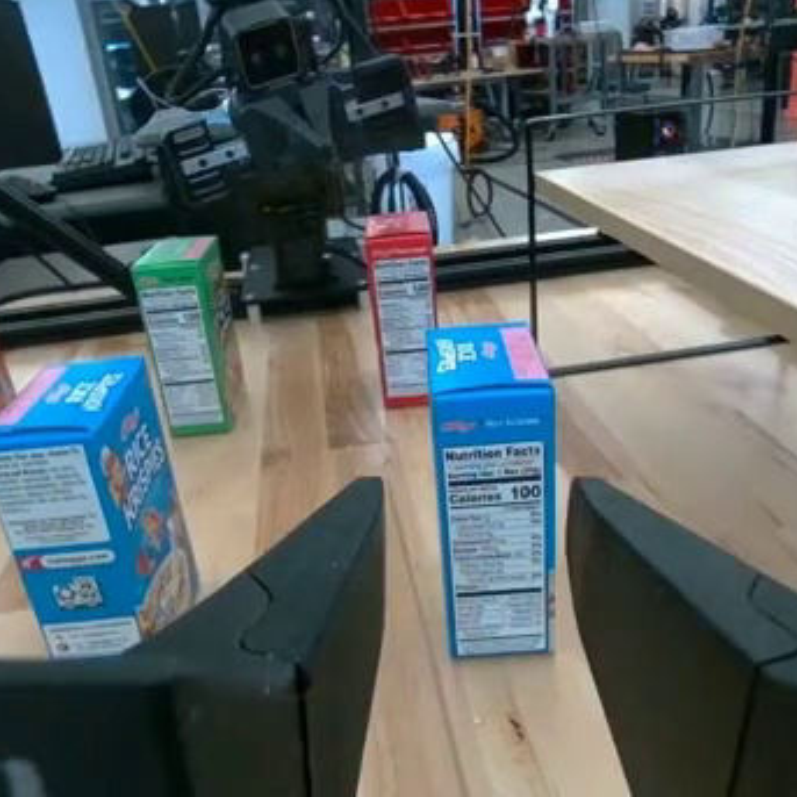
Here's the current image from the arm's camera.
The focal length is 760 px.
Question: Could you tell me how far to the left or right the green box at (180, 270) is from the fingers in inches?
Answer: Left 6.2 inches

Question: Is the gripper going to be short of the green box at (180, 270) even after moving 6 inches in the direction it points? Return a boolean.
Answer: True

